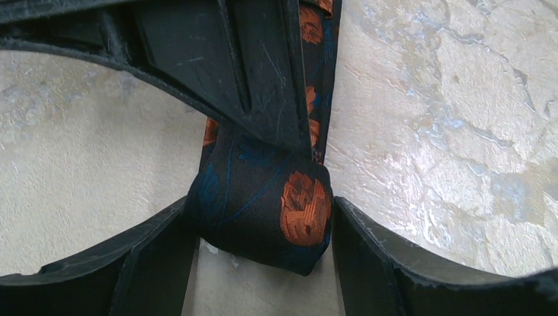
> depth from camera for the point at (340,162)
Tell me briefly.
Around 16.3 centimetres.
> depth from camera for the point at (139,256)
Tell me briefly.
Around 8.5 centimetres.
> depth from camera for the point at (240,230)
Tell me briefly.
Around 11.6 centimetres.
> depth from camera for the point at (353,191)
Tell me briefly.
Around 15.8 centimetres.
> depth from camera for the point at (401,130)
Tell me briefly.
Around 16.8 centimetres.
